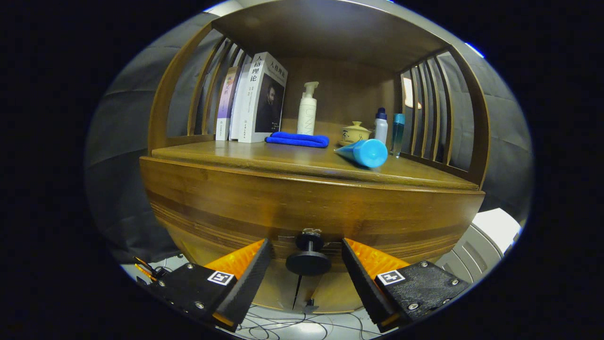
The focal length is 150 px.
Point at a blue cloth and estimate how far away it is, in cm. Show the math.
Pixel: (280, 137)
Opposite edges: (268, 136), (328, 142)
Size in the image = √((328 − 268)² + (142 − 136)²) = 60 px
True size ≈ 13.6 cm
Distance from the camera = focal length × true size / size in the image = 150 × 13.6 / 60 = 34.0 cm
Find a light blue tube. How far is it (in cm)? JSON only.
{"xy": [365, 152], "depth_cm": 14.5}
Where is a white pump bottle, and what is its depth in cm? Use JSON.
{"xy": [307, 112], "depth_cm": 36.1}
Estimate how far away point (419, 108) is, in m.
0.30
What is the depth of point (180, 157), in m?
0.14
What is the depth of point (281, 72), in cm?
34.8
